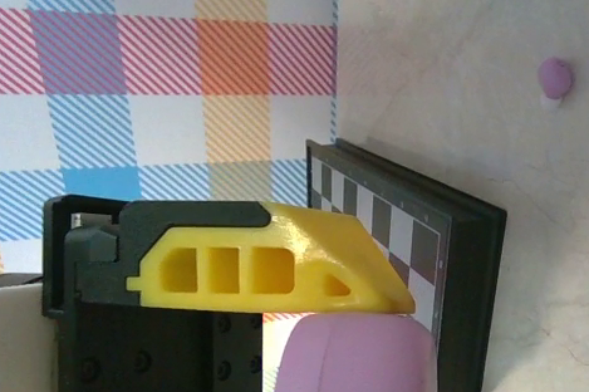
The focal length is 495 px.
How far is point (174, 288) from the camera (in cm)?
11.9
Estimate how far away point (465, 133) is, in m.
0.373
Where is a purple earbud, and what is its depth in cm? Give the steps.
Position in the image: (554, 79)
Edges: (555, 56), (555, 99)
Size in the image = 99 - 56 = 43 px
Physical size ≈ 2.3 cm
Distance = focal length · physical size / size in the image = 495 · 2.3 / 43 = 26.5 cm
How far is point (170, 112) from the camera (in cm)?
62.1
